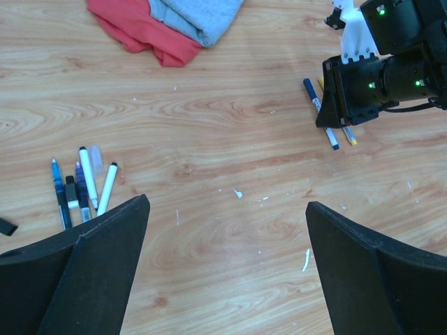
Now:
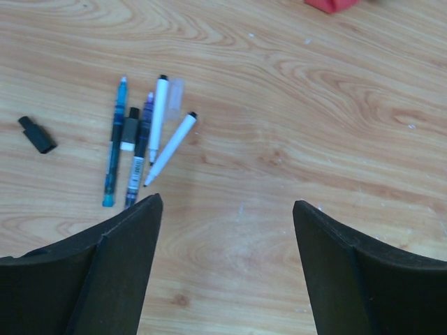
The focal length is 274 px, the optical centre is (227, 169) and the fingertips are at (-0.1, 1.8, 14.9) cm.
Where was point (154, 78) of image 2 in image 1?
[75, 152]
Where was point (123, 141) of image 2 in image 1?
[69, 201]
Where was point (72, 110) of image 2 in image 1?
[22, 197]
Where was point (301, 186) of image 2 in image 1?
[214, 181]
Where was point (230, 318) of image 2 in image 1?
[206, 299]
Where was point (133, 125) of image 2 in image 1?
[72, 188]
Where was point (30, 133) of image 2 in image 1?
out of view
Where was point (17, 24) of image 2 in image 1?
out of view
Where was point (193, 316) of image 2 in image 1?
[176, 310]
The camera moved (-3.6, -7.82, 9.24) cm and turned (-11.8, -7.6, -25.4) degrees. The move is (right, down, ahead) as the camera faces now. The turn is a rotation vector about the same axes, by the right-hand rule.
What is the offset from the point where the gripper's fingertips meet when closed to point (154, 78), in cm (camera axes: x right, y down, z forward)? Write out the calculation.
In image 1: (75, 152)
Lens distortion: small
Without the rotation = (75, 152) rotated by (11.8, 7.6, 25.4) degrees = (145, 42)
Disparity in y = 42 - 78 = -36 px
Pixels from centre = 42 - 169 = -127 px
Depth = (focal length * move down - pixels from centre * move ahead) / disparity = (274 * (-7.82) - (-127) * 9.24) / (-36) = (-2142.68 - (-1173.48)) / (-36) = -969.2 / (-36) = 26.9 cm
Right of the camera: about -7.3 cm
Down from the camera: about -9.1 cm
Offset = (right, down, depth) - fingertips = (-7.3, -9.1, 26.9) - (-0.1, 1.8, 14.9) = (-7.2, -10.9, 12.0) cm
If I closed now, would that point be between the fingertips? no
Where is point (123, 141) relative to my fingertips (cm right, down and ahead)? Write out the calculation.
In image 1: (69, 201)
Lens distortion: small
Without the rotation = (69, 201) rotated by (11.8, 7.6, 25.4) degrees = (124, 86)
Disparity in y = 86 - 141 = -55 px
Pixels from centre = 86 - 169 = -83 px
Depth = (focal length * move down - pixels from centre * move ahead) / disparity = (274 * (-7.82) - (-83) * 9.24) / (-55) = (-2142.68 - (-766.92)) / (-55) = -1375.76 / (-55) = 25.0 cm
Right of the camera = (x - centre x) * depth / focal length = (123 - 227) * 25.0 / 274 = -9.5 cm
Down from the camera = (y - centre y) * depth / focal length = (141 - 169) * 25.0 / 274 = -2.6 cm
Offset = (right, down, depth) - fingertips = (-9.5, -2.6, 25.0) - (-0.1, 1.8, 14.9) = (-9.4, -4.4, 10.1) cm
If I closed now, would that point be between the fingertips? no
